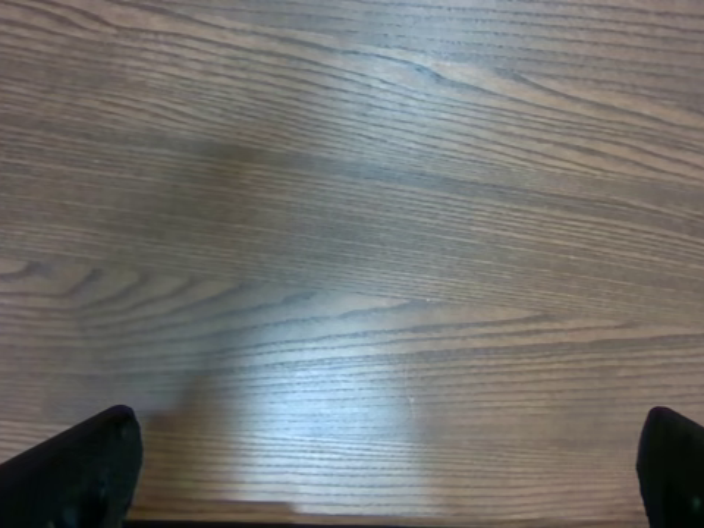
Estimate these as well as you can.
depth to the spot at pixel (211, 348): 345 millimeters.
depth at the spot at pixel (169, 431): 363 millimeters.
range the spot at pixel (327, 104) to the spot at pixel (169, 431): 263 millimeters.
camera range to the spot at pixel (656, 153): 325 millimeters.
